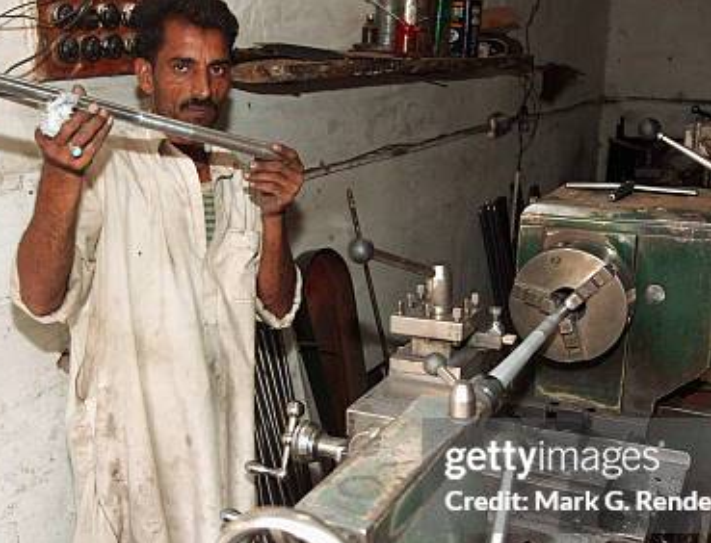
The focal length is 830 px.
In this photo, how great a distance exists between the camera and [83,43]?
67.7 inches

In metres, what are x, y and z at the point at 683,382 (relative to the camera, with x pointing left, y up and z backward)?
(-0.67, -0.23, -1.72)

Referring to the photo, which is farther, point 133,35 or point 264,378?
point 264,378

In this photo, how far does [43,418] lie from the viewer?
177 centimetres

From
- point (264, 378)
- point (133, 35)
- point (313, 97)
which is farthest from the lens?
point (313, 97)

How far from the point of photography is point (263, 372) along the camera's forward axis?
220 centimetres

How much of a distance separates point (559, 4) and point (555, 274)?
13.3 ft

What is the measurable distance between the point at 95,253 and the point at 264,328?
78 cm

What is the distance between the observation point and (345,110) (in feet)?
9.61

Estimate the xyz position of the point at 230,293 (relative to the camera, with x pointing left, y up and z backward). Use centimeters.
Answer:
(26, -5, -168)

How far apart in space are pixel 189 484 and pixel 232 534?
3.02ft

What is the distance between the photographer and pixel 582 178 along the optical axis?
20.5 ft

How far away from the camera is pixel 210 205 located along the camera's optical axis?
1.69 meters

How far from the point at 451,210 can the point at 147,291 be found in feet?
8.60

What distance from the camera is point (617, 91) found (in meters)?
6.36

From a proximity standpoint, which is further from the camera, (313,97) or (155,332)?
(313,97)

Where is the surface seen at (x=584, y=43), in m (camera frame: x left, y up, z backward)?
(-1.55, 1.54, -5.83)

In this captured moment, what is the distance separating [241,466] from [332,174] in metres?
1.38

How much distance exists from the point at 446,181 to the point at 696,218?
2.27 metres

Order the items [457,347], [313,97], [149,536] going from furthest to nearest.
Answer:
[313,97] → [149,536] → [457,347]

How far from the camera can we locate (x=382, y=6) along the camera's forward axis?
2.91 meters

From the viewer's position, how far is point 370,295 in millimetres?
2956

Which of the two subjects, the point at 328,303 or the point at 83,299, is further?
the point at 328,303
